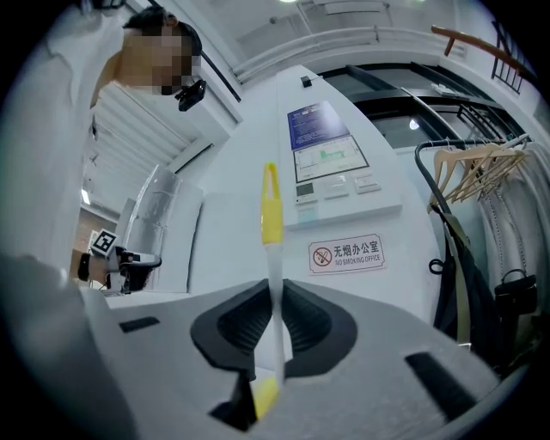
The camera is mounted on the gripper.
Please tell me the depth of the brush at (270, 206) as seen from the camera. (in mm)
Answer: About 103 millimeters.
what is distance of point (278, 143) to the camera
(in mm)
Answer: About 765 millimeters.
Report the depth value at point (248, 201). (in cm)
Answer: About 67.5 centimeters.
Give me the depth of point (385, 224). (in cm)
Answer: About 36.2 centimeters.
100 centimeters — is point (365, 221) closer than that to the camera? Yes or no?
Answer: Yes.
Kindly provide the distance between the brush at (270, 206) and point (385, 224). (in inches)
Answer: About 18.1 inches.
